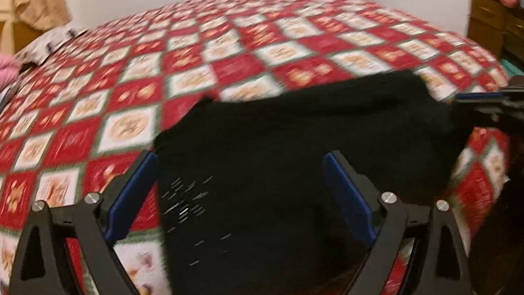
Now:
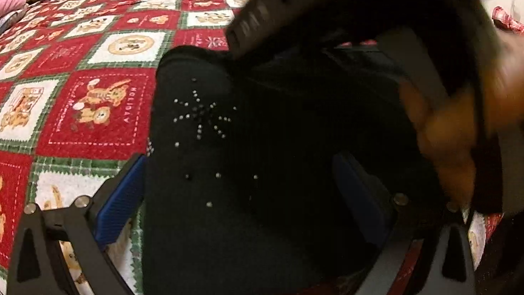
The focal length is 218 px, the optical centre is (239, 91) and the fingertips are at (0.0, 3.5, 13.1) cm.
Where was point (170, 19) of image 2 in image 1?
[156, 89]
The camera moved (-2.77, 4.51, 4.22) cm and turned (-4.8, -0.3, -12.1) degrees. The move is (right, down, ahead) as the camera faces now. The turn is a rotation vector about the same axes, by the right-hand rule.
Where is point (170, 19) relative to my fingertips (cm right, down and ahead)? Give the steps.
Same point in image 1: (156, 89)
Lens distortion: too large to triangulate
Estimated depth ≈ 29.2 cm
Right of the camera ≈ -9.9 cm
Down from the camera ≈ -10.3 cm
From the fingertips = (right, down, depth) - fingertips = (-9.9, -10.3, 29.2) - (0.0, 3.5, 13.1) = (-9.9, -13.8, 16.1) cm
Would the fingertips close on that exact spot? no
